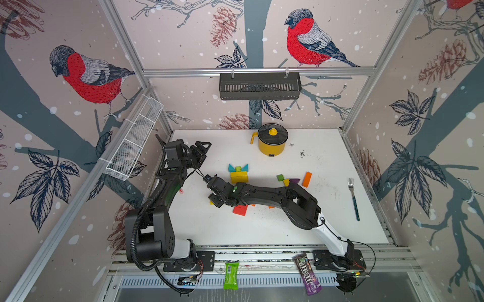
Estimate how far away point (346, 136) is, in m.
1.250
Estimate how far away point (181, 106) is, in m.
1.117
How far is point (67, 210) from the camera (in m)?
0.529
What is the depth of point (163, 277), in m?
0.707
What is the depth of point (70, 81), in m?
0.602
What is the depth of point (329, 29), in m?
0.827
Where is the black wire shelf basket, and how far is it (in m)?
(247, 86), 1.075 m
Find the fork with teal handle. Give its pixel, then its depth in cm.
(351, 180), 96.2 cm
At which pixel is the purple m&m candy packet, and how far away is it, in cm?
(312, 286), 68.2 cm
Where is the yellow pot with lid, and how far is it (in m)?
(273, 137), 1.101 m
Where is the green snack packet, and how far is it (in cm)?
(231, 269), 71.6 cm
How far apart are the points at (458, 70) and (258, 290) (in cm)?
98.8
